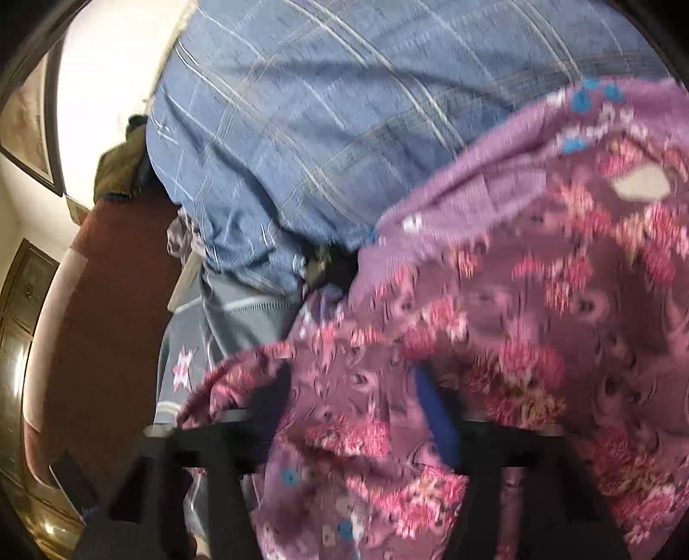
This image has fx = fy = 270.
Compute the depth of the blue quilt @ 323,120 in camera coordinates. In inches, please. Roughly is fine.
Roughly 9 inches.

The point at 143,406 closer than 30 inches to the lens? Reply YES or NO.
YES

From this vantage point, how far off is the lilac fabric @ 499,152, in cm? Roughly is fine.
16 centimetres from the camera.

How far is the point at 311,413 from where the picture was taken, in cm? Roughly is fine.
It's about 16 centimetres away.

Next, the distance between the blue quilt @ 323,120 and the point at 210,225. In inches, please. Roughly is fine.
Roughly 11 inches.

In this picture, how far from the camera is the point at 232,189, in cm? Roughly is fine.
Its depth is about 33 centimetres.

